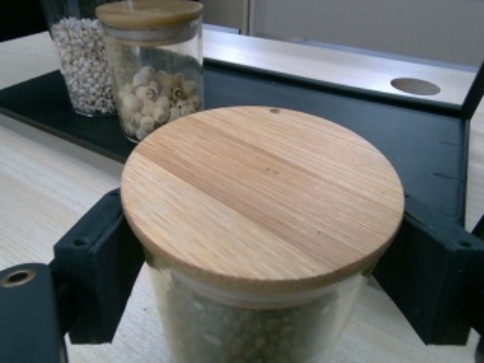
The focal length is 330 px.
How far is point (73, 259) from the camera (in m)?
0.067
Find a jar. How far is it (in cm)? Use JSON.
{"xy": [150, 26], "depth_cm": 21.4}
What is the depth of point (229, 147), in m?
0.092
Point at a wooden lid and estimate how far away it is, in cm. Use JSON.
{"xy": [262, 192], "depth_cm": 7.7}
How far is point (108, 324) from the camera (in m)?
0.074
